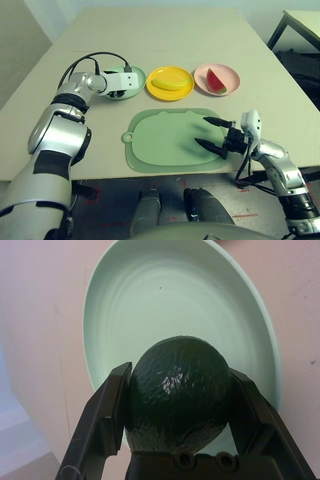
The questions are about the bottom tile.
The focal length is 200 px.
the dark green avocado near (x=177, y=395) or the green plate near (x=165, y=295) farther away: The green plate.
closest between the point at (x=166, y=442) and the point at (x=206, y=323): The point at (x=166, y=442).
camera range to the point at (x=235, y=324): 122 millimetres.
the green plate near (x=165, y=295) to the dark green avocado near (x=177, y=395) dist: 92 millimetres.
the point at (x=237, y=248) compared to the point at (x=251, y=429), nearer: The point at (x=251, y=429).
